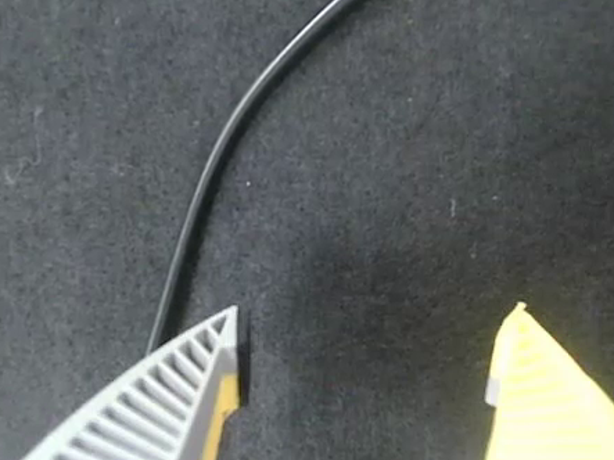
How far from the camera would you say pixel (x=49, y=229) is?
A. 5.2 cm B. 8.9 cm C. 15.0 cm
C. 15.0 cm

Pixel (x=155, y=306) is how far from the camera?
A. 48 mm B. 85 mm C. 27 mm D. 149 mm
D. 149 mm

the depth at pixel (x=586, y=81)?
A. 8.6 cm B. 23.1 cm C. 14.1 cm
C. 14.1 cm

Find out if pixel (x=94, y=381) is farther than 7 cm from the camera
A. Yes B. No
A. Yes

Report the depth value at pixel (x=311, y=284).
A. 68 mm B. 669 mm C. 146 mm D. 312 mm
C. 146 mm

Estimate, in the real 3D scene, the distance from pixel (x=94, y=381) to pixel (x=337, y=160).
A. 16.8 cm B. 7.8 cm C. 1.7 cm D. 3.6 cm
B. 7.8 cm

